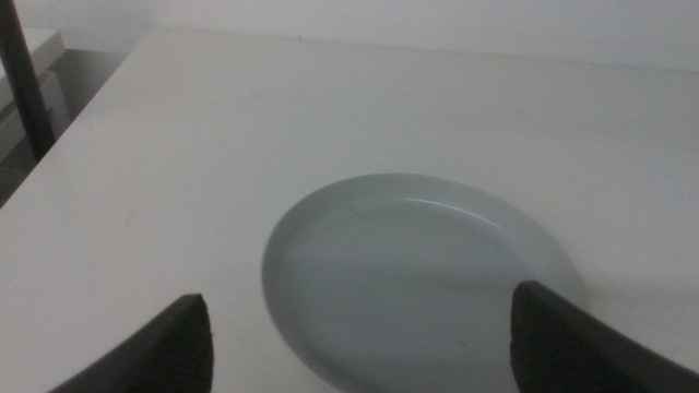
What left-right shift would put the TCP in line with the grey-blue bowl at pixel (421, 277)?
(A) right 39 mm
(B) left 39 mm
(A)

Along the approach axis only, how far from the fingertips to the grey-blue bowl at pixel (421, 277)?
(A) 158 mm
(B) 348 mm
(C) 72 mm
(A)

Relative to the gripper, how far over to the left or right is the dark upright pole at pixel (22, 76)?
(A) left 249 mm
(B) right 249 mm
(A)

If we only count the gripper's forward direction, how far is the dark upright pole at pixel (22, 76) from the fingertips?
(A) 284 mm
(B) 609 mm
(A)

